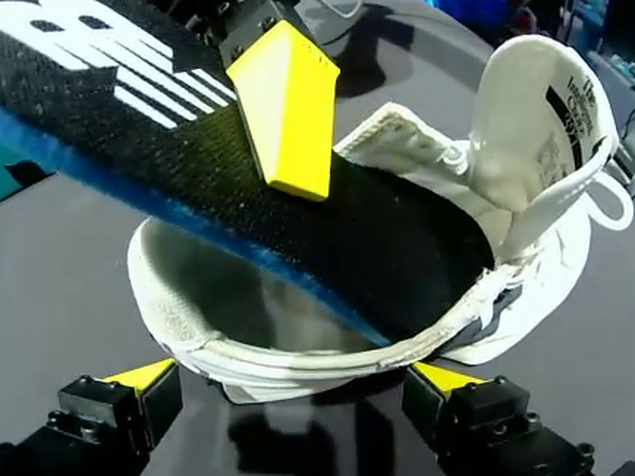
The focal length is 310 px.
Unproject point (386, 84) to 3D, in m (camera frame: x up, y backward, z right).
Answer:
(0.185, -0.333, 0.083)

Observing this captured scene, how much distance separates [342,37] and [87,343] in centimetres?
51.6

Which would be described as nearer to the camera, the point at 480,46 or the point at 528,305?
the point at 528,305

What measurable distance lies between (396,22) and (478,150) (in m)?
0.506

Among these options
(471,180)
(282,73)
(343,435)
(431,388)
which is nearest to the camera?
(282,73)

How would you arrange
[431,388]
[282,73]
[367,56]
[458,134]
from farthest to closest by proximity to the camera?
1. [367,56]
2. [458,134]
3. [431,388]
4. [282,73]

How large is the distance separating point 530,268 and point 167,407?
0.578ft

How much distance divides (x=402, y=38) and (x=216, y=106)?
486mm

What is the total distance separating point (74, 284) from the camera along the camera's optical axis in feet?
0.705

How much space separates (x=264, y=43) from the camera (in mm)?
66

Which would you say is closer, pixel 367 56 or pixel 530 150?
pixel 530 150

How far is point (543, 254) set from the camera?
13.7cm

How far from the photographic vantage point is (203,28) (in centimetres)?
9.4

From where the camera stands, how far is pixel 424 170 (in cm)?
13.4

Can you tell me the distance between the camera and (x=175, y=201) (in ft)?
0.157

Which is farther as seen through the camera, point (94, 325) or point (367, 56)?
point (367, 56)

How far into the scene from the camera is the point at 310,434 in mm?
156

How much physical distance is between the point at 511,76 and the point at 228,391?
21.3 centimetres

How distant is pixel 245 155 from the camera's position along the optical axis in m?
0.064

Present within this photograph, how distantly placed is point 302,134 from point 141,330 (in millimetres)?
200

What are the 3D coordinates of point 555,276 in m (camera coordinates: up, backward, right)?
(-0.020, -0.144, 0.142)

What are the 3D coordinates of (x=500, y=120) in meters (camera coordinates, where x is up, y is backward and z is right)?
(0.046, -0.099, 0.071)

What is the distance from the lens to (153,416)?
0.075m
